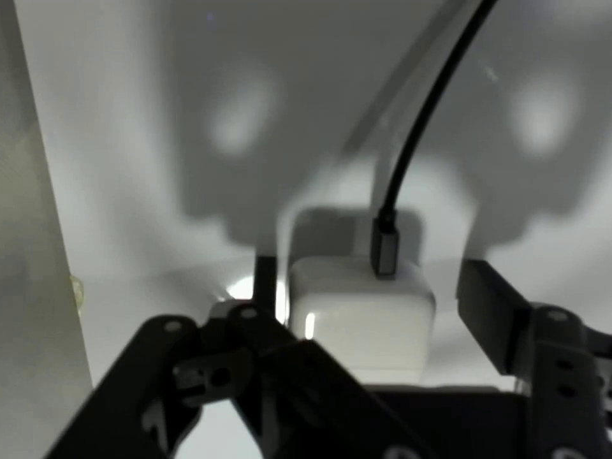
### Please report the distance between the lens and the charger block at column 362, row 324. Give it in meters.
about 0.135 m

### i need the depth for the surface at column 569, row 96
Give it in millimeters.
about 150 mm

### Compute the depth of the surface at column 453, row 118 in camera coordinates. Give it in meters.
about 0.151 m

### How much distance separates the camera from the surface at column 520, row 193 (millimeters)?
about 161 mm

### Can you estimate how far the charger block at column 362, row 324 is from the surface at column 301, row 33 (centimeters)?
about 8.8 cm

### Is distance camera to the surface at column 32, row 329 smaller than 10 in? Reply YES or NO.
YES

